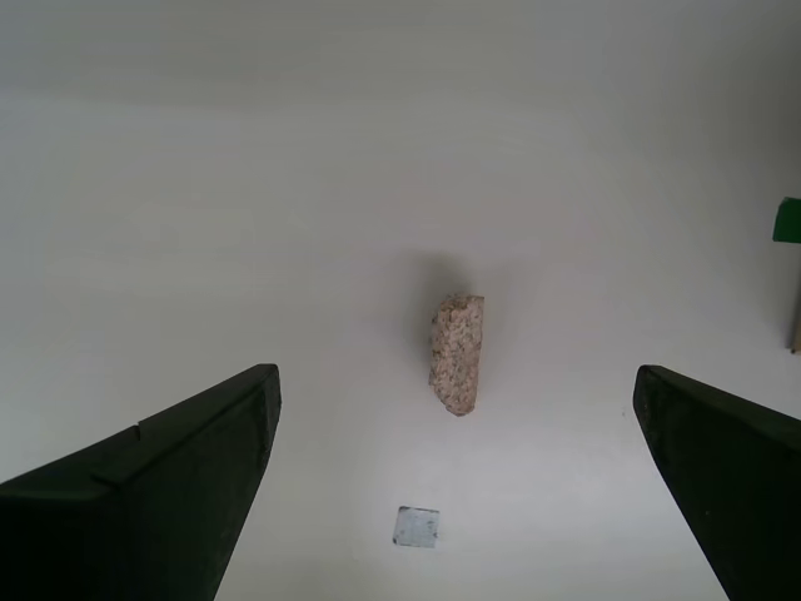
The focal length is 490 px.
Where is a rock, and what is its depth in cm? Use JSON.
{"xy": [459, 316], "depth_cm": 23.8}
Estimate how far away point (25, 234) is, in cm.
24.1
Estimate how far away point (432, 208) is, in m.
0.256
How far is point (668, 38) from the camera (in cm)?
24.9
